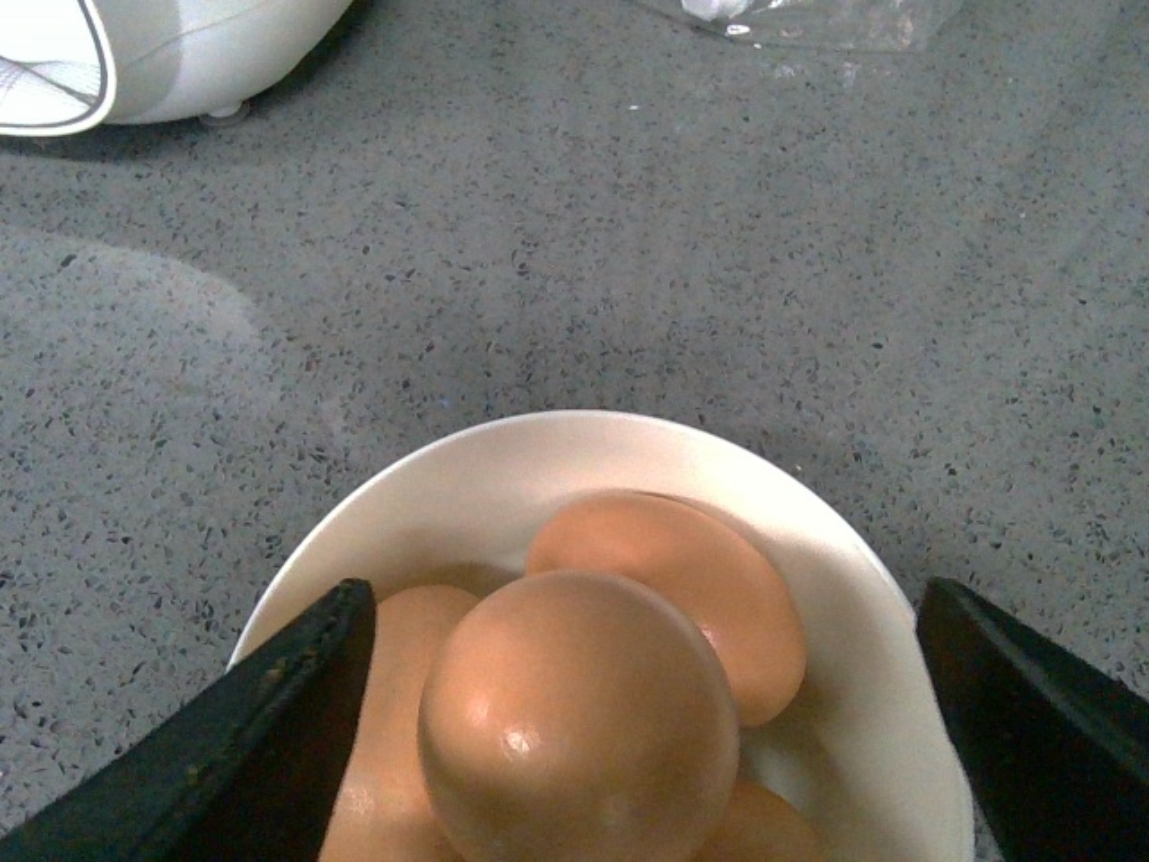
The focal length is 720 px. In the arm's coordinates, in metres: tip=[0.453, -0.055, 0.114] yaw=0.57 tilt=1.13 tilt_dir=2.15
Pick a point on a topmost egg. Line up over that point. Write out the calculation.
Topmost egg: pixel (580, 719)
Spot straight below the gripper: (632, 600)
Gap right in the image ≈ -0.007 m
Gap up in the image ≈ -0.018 m
Image right, in the arm's axes = (cos(yaw), sin(yaw)) = (cos(0.57), sin(0.57)) = (0.842, 0.540)
Image up, in the arm's axes = (-sin(yaw), cos(yaw)) = (-0.540, 0.842)
Move = gap right × image right + gap up × image up = -0.007 × (0.842, 0.540) + (-0.018) × (-0.540, 0.842) = (0.004, -0.019) m
Target = tip + move = (0.453, -0.055) + (0.004, -0.019) = (0.457, -0.074) m
Distance to move = √(0.004² + (-0.019)²) = 0.019 m
Lined up before moving (within 0.02 m)? 0.019 < 0.02, so yes
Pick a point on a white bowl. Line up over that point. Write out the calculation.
White bowl: pixel (844, 593)
Spot straight below the gripper: (632, 600)
Gap right in the image ≈ 0.039 m
Gap up in the image ≈ 0.011 m
Image right, in the arm's axes = (cos(yaw), sin(yaw)) = (cos(0.57), sin(0.57)) = (0.842, 0.540)
Image up, in the arm's axes = (-sin(yaw), cos(yaw)) = (-0.540, 0.842)
Move = gap right × image right + gap up × image up = 0.039 × (0.842, 0.540) + 0.011 × (-0.540, 0.842) = (0.027, 0.030) m
Target = tip + move = (0.453, -0.055) + (0.027, 0.030) = (0.480, -0.025) m
Distance to move = √(0.027² + 0.030²) = 0.040 m
Lined up before moving (within 0.02 m)? 0.040 ≥ 0.02, so no
